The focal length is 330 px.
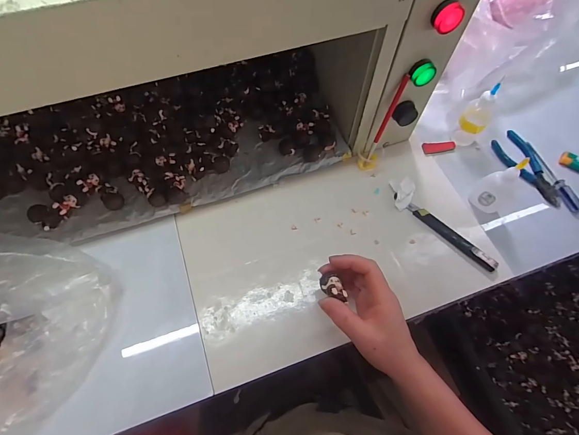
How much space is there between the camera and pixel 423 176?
48.7 cm

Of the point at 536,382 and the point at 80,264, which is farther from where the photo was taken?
the point at 536,382

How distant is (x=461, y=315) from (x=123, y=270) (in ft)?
2.021

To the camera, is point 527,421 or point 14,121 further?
point 527,421

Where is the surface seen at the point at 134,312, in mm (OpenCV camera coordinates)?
(-188, 115, 398)

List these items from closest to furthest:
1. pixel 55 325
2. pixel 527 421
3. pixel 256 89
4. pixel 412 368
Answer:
pixel 412 368, pixel 55 325, pixel 256 89, pixel 527 421

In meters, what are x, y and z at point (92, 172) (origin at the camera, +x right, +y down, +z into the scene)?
(-0.274, -0.062, 0.456)

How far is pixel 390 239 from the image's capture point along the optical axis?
1.449 feet

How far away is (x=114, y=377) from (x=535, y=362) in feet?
2.302

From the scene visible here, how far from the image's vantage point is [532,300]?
669 mm

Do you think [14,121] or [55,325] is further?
[14,121]

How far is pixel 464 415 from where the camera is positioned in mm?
346

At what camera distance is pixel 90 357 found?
0.372 m

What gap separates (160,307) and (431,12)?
17.41 inches

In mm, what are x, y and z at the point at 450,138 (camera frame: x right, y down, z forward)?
(255, -126, 520)

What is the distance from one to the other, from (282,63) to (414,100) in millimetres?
220

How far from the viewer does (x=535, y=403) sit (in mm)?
591

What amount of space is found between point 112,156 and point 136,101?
10.4 cm

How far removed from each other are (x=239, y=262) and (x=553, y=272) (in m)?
0.665

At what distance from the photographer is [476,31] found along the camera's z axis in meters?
0.502

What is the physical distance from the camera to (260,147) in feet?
1.654

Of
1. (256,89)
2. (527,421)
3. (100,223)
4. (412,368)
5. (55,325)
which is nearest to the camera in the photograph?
(412,368)

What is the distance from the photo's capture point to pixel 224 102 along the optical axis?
0.527m
